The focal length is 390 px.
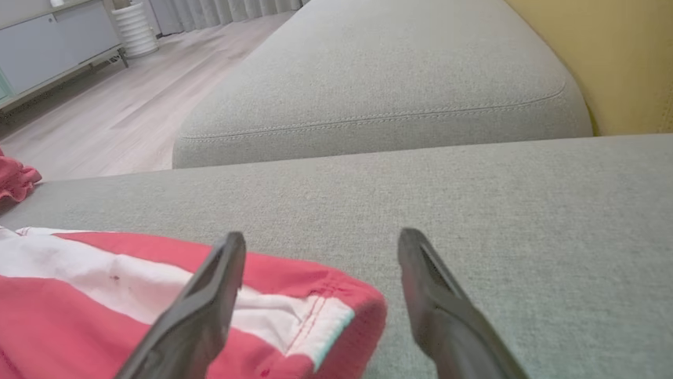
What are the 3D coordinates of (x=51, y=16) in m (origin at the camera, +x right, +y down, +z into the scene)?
(-1.741, -1.057, 2.279)

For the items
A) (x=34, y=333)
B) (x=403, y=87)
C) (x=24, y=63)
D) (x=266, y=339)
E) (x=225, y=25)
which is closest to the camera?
(x=266, y=339)

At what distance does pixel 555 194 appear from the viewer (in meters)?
0.222

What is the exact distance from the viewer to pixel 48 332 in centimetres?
16.6

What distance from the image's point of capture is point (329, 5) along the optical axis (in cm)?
104.7

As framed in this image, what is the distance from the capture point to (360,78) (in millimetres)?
522

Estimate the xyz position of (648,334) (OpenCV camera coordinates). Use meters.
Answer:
(0.114, 0.053, 0.140)

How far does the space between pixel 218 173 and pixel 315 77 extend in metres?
0.259

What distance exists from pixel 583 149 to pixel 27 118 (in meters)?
2.853

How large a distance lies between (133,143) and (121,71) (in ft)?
5.411

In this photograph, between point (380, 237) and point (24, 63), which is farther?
point (24, 63)

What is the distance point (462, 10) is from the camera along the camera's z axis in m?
0.718

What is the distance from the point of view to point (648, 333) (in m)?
0.141

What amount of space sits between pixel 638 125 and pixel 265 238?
40.9cm

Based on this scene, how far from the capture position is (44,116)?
7.132 ft

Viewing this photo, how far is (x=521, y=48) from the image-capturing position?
53.6 centimetres

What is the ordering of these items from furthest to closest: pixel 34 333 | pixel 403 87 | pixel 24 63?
pixel 24 63, pixel 403 87, pixel 34 333

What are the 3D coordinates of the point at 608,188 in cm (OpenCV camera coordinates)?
(15.1, 0.0, 22.0)

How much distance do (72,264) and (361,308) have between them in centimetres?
17.4

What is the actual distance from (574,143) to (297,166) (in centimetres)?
20.7

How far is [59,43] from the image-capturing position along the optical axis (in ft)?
7.651

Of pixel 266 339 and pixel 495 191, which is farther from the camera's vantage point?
pixel 495 191

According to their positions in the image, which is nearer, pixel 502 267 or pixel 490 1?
pixel 502 267
